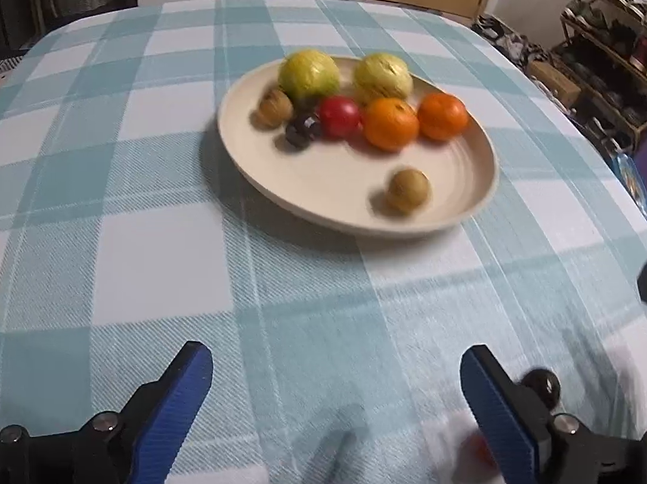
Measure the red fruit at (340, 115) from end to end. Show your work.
Real size ≈ 2.9 cm
Edge pixels: (321, 124), (359, 107)
Size in the image = √((359 − 321)² + (124 − 107)²) = 42 px
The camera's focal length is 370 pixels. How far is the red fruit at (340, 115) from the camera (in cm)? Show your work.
Depth = focal length × real size / size in the image = 370 × 2.9 / 42 = 25.5 cm
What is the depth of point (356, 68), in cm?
27.0
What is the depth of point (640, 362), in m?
0.20
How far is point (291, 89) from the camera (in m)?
0.25
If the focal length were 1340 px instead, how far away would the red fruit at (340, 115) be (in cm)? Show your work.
Depth = focal length × real size / size in the image = 1340 × 2.9 / 42 = 92.5 cm
